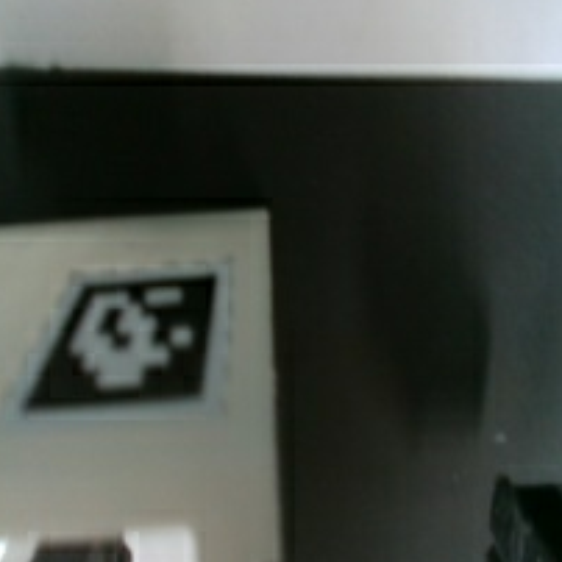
The nearer to the camera, of the point at x=312, y=438 and the point at x=146, y=296, is the point at x=146, y=296.
The nearer to the camera, of the point at x=87, y=446 and the point at x=438, y=452, is the point at x=87, y=446.
The vector from the point at x=87, y=446 to the point at x=438, y=452 has a length of 74mm.
In camera coordinates, the point at x=499, y=31 has a depth of 77mm.
Going straight from the point at x=443, y=418 to the point at x=312, y=438 covers 28mm.
The z-distance from the camera to the point at x=382, y=452 is 95mm.
As far as I can tell, the point at x=443, y=418 is 94mm from the camera.
